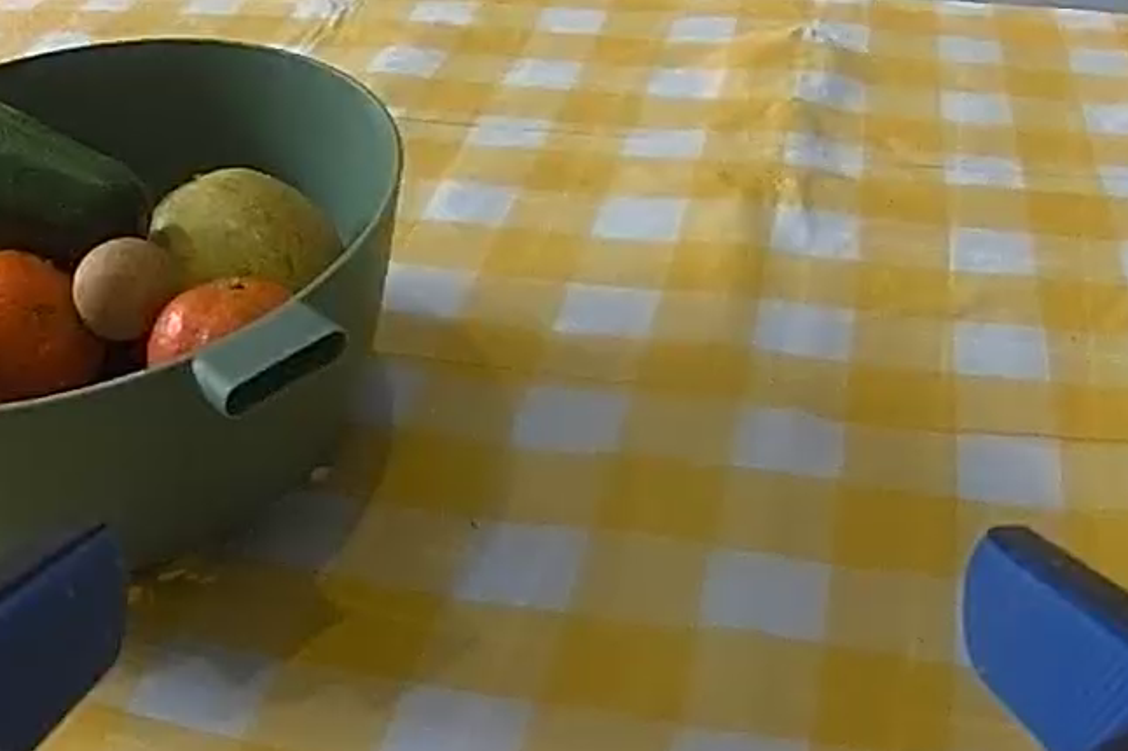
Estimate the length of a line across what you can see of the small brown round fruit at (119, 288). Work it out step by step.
Real span ~ 2.7 cm
Edge pixels: (88, 329), (153, 245)
Apparent span = sqrt((153 - 88)**2 + (329 - 245)**2) = 106 px
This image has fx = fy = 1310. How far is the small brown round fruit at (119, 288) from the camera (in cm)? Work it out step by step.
Depth = focal length * real span / apparent span = 1310 * 2.7 / 106 = 33.4 cm
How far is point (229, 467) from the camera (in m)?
0.298
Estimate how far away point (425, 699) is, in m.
0.289
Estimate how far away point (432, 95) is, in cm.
55.8
